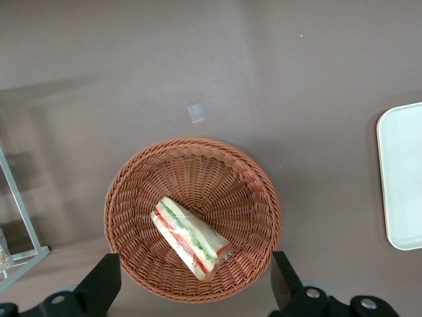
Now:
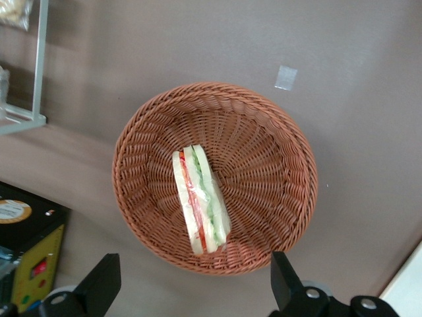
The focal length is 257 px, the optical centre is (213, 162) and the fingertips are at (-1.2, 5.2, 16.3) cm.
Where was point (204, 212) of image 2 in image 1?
[191, 244]
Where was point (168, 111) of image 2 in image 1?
[128, 187]
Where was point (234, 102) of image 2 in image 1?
[167, 152]
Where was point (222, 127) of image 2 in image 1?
[174, 174]
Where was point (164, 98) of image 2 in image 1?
[118, 180]
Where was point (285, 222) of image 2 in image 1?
[264, 214]
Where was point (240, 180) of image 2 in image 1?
[212, 204]
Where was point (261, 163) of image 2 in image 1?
[218, 182]
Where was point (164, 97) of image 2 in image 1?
[117, 179]
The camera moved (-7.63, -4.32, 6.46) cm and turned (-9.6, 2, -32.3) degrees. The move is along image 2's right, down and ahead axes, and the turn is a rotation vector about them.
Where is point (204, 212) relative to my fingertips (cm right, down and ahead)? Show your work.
In image 1: (191, 244)
Lens distortion: small
Without the rotation = (191, 244) rotated by (9.6, -2, 32.3) degrees = (155, 175)
Parallax in x = 155 − 204 = -49 px
Pixels from centre = 155 − 213 = -58 px
Depth = (focal length × move right − pixels from centre × move ahead) ÷ parallax = (257 × (-7.63) − (-58) × 6.46) ÷ (-49) = (-1960.91 − (-374.68)) ÷ (-49) = -1586.23 ÷ (-49) = 32.4 cm
Right of the camera = (x − centre x) × depth ÷ focal length = (204 − 213) × 32.4 ÷ 257 = -1.1 cm
Down from the camera = (y − centre y) × depth ÷ focal length = (212 − 162) × 32.4 ÷ 257 = 6.3 cm
Offset = (right, down, depth) − fingertips = (-1.1, 6.3, 32.4) − (-1.2, 5.2, 16.3) = (0.1, 1.1, 16.1) cm
If I closed now, would that point be between the fingertips? no
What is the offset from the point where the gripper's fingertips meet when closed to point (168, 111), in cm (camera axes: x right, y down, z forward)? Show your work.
In image 1: (128, 187)
Lens distortion: small
Without the rotation = (128, 187) rotated by (9.6, -2, 32.3) degrees = (129, 93)
Parallax in x = 129 − 168 = -39 px
Pixels from centre = 129 − 213 = -84 px
Depth = (focal length × move right − pixels from centre × move ahead) ÷ parallax = (257 × (-7.63) − (-84) × 6.46) ÷ (-39) = (-1960.91 − (-542.64)) ÷ (-39) = -1418.27 ÷ (-39) = 36.4 cm
Right of the camera = (x − centre x) × depth ÷ focal length = (168 − 213) × 36.4 ÷ 257 = -6.4 cm
Down from the camera = (y − centre y) × depth ÷ focal length = (111 − 162) × 36.4 ÷ 257 = -7.2 cm
Offset = (right, down, depth) − fingertips = (-6.4, -7.2, 36.4) − (-1.2, 5.2, 16.3) = (-5.2, -12.4, 20.1) cm
If I closed now, would that point be between the fingertips? no
